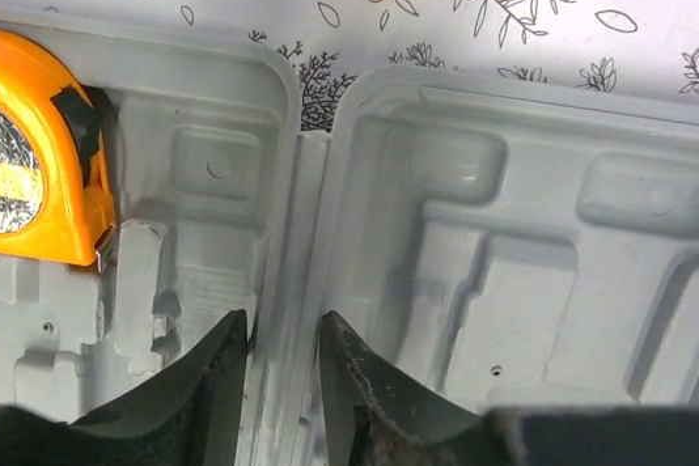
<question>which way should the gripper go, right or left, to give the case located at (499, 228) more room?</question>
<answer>Left.</answer>
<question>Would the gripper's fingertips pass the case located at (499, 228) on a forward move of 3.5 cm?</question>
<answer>Yes.</answer>
